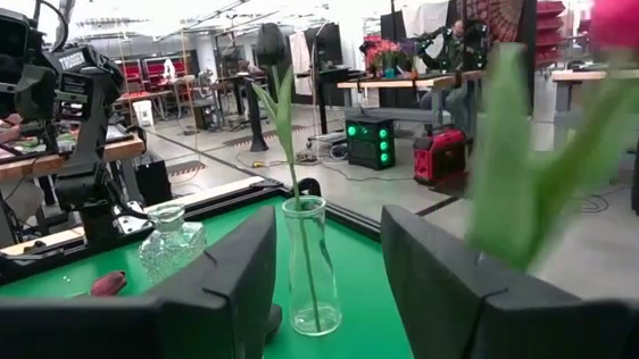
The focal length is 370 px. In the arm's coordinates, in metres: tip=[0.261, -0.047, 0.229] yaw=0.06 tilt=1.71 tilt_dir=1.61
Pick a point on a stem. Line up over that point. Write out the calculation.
Stem: at (519, 165)
Where the gripper would land: below the image
Gap right in the image ≈ 0.050 m
Gap up in the image ≈ -0.012 m, after correcting for the viewing angle (in raw pixels, the point is above the landing spot)
Image right, in the arm's axes = (cos(yaw), sin(yaw)) = (cos(0.06), sin(0.06)) = (0.998, 0.060)
Image up, in the arm's axes = (-sin(yaw), cos(yaw)) = (-0.060, 0.998)
Move = gap right * image right + gap up * image up = 0.050 * (0.998, 0.060) + (-0.012) * (-0.060, 0.998) = (0.051, -0.009) m
Goal = tip + move = (0.261, -0.047) + (0.051, -0.009) = (0.312, -0.056) m
Length of the move = sqrt(0.051^2 + (-0.009)^2) = 0.052 m
Lined up before moving (within 0.02 m)? 0.052 >= 0.02, so no
